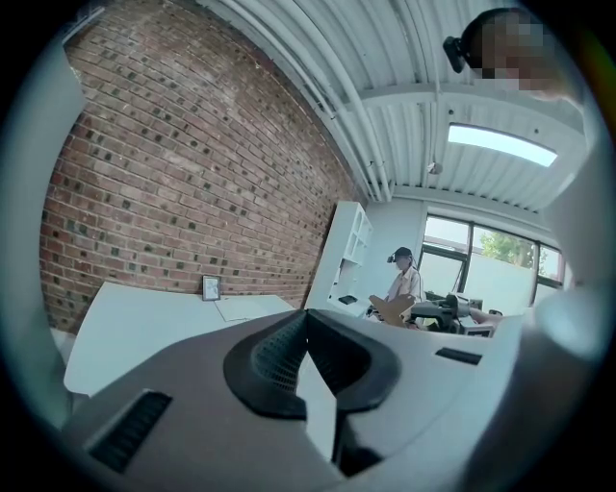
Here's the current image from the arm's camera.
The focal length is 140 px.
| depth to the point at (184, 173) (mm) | 575 |
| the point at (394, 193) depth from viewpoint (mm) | 2409 |
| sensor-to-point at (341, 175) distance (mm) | 1736 |
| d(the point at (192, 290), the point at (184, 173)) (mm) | 675 |
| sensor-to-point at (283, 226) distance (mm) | 1200 |
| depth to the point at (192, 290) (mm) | 730 |
